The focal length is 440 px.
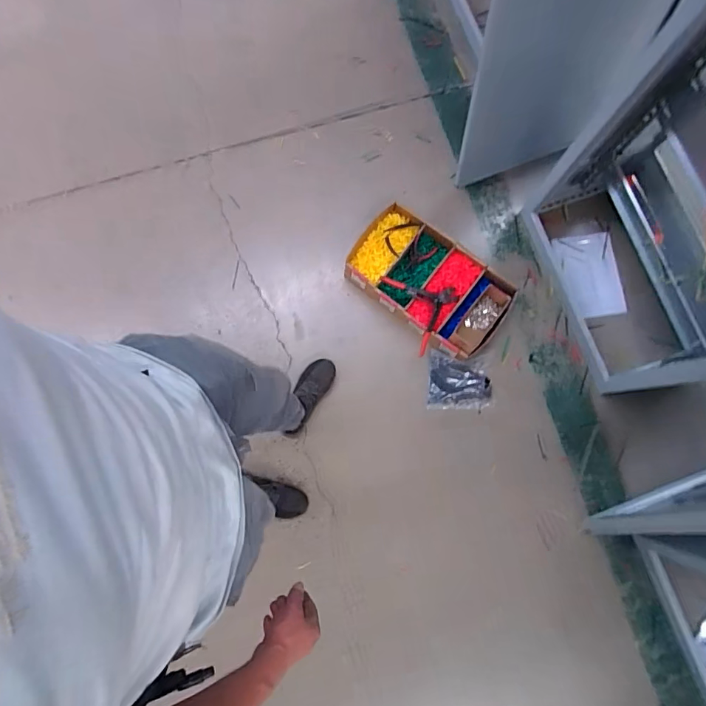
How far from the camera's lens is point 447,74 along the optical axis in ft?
5.22

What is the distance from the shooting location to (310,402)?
4.526 ft

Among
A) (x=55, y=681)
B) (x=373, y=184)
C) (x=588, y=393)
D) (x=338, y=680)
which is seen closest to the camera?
(x=55, y=681)

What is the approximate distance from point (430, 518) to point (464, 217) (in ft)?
3.38

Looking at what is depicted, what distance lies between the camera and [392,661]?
1300 millimetres

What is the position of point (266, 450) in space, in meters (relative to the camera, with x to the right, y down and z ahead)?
(-0.274, 0.309, 1.388)

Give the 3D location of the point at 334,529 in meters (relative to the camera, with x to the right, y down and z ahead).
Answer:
(-0.061, 0.566, 1.414)

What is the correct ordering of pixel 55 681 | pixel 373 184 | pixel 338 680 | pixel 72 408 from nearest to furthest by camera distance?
pixel 55 681 < pixel 72 408 < pixel 338 680 < pixel 373 184

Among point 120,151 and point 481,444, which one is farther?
point 120,151

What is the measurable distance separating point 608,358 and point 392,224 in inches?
33.58

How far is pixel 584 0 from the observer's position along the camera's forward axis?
4.041ft

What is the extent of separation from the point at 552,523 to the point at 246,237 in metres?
1.39

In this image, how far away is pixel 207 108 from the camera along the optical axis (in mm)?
1614

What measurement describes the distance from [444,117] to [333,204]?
1.661 ft

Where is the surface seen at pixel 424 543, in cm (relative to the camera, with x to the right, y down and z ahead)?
(22.5, 60.0, 138.8)

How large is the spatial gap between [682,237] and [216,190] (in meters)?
1.52

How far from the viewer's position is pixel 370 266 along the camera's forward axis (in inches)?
57.49

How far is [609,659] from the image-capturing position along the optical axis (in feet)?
4.54

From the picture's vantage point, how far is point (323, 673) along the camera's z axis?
1.30m

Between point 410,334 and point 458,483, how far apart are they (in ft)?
1.65

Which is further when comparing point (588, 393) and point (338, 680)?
point (588, 393)

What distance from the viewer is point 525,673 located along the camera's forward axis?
130.1 cm

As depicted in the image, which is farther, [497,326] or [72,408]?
[497,326]
